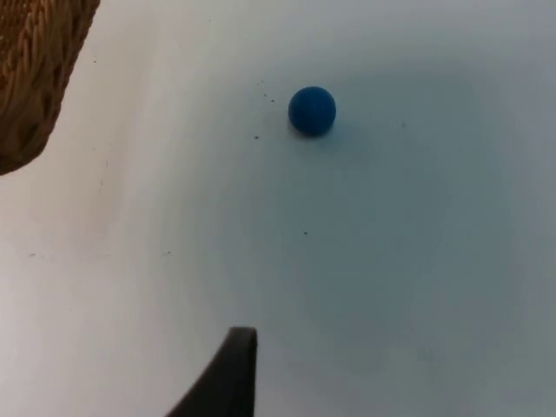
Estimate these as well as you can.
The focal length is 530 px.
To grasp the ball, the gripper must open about 43 millimetres.
